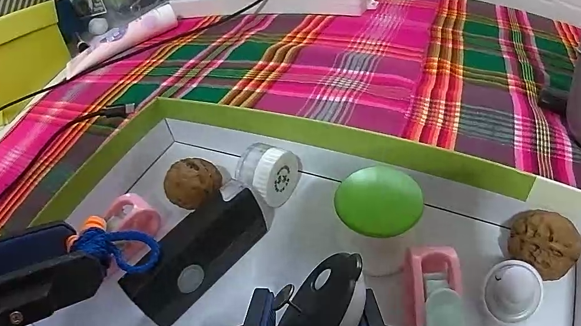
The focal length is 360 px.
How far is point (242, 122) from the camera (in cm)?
17.7
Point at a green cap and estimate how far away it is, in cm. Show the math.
Position in the image: (378, 201)
Endpoints: (334, 201), (423, 201)
Span in pixels = 423 − 334 = 89 px
True span ≈ 3.3 cm
Distance from the camera = focal length × true span ÷ span in pixels = 360 × 3.3 ÷ 89 = 13.3 cm
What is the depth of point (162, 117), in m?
0.202
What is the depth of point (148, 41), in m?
0.361
